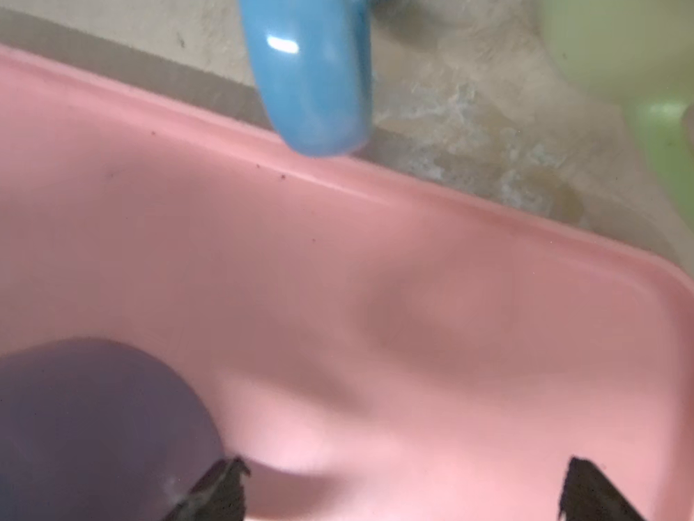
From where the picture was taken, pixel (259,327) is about 15.0 cm away.
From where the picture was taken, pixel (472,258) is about 14.1 cm away.
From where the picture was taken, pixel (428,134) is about 14.4 cm away.
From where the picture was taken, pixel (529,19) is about 13.9 cm away.
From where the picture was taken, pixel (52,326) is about 15.8 cm away.
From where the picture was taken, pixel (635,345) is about 13.6 cm away.
